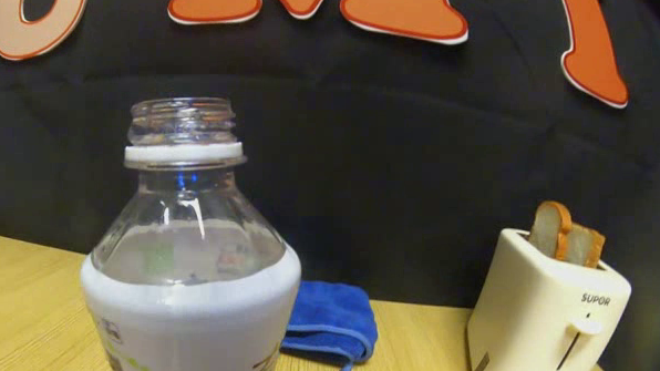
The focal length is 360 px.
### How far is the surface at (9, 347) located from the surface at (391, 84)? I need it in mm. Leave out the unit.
512

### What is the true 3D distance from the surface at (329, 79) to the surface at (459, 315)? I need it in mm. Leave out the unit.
388

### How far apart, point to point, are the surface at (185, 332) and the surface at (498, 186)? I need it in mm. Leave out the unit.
432

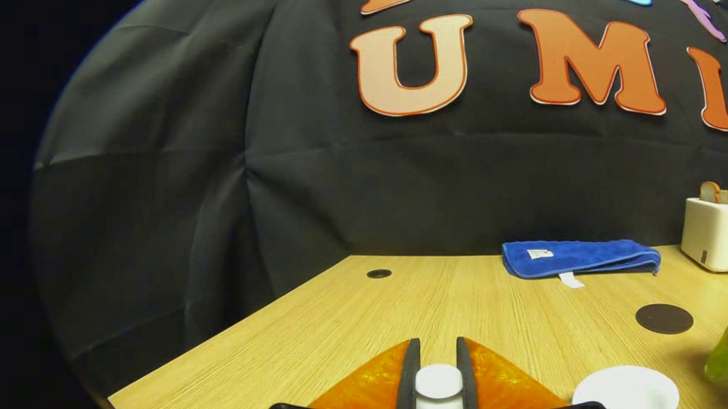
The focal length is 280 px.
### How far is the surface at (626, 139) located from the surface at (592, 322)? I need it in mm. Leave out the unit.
509

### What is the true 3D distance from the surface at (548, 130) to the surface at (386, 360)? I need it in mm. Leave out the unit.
627

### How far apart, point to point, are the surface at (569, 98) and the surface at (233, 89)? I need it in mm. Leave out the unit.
862

